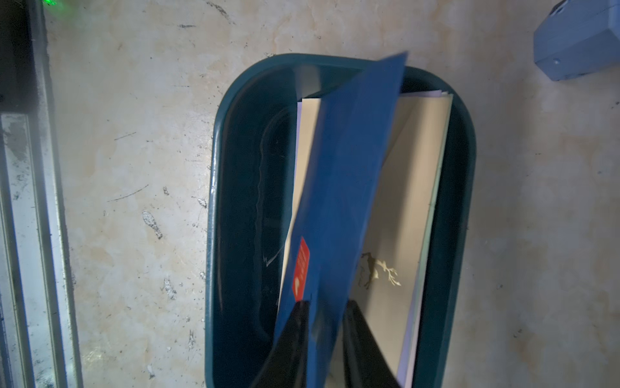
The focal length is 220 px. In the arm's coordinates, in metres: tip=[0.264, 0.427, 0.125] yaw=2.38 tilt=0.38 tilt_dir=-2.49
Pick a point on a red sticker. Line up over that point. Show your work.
Red sticker: at (302, 268)
Going straight down, the gripper lands at: (319, 313)
Offset right in the picture ≈ -0.008 m
Offset up in the picture ≈ 0.006 m
Picture right, in the arm's axes = (cos(yaw), sin(yaw)) = (cos(2.38), sin(2.38)) = (-0.724, 0.690)
Picture up, in the arm's axes = (-sin(yaw), cos(yaw)) = (-0.690, -0.724)
Move = offset right * picture right + offset up * picture up = -0.008 * (-0.724, 0.690) + 0.006 * (-0.690, -0.724) = (0.002, -0.010) m
New position = tip + move = (0.264, 0.427) + (0.002, -0.010) = (0.266, 0.417) m
Length of the move = sqrt(0.002^2 + (-0.010)^2) = 0.010 m
Lined up before the move (within 0.02 m)? 0.010 < 0.02, so yes
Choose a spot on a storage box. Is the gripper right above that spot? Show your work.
Storage box: at (234, 235)
Going straight down, the gripper lands at: (319, 313)
Offset right in the picture ≈ -0.059 m
Offset up in the picture ≈ 0.013 m
Picture right, in the arm's axes = (cos(yaw), sin(yaw)) = (cos(2.38), sin(2.38)) = (-0.724, 0.690)
Picture up, in the arm's axes = (-sin(yaw), cos(yaw)) = (-0.690, -0.724)
Move = offset right * picture right + offset up * picture up = -0.059 * (-0.724, 0.690) + 0.013 * (-0.690, -0.724) = (0.034, -0.050) m
New position = tip + move = (0.264, 0.427) + (0.034, -0.050) = (0.298, 0.377) m
Length of the move = sqrt(0.034^2 + (-0.050)^2) = 0.060 m
Lined up (within 0.02 m)? 0.060 >= 0.02, so no
